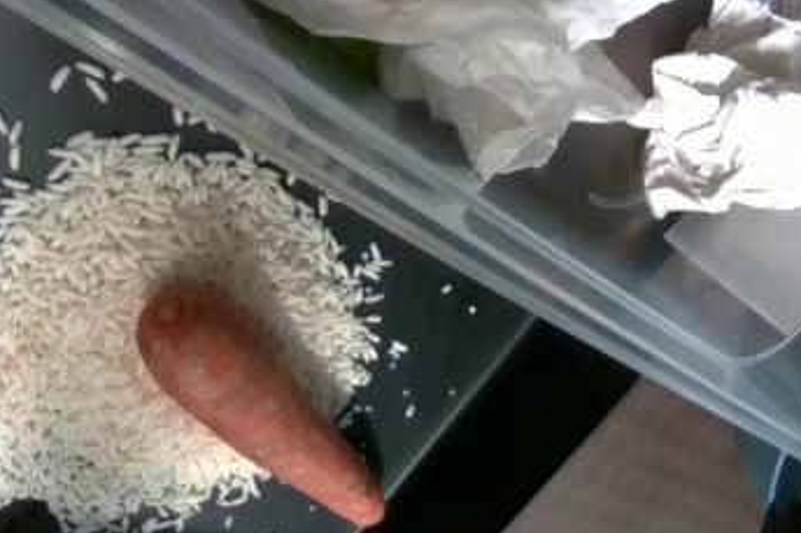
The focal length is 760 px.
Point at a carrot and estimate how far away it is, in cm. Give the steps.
Location: (208, 354)
Edges: (230, 443), (294, 379)
Size in the image = sqrt((294 - 230)**2 + (443 - 379)**2) = 91 px
Physical size ~ 2.3 cm
Depth = focal length * physical size / size in the image = 760 * 2.3 / 91 = 19.2 cm
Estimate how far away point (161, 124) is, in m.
0.177
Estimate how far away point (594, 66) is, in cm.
18.2
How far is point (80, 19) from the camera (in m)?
0.152
